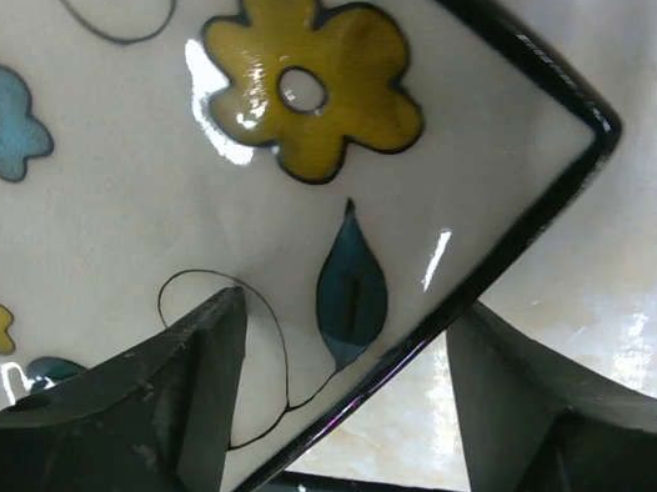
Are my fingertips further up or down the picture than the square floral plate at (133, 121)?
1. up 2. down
2

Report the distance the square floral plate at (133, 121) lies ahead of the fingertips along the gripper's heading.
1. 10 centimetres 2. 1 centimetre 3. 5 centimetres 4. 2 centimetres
4

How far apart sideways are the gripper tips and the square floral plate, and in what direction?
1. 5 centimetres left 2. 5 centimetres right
1

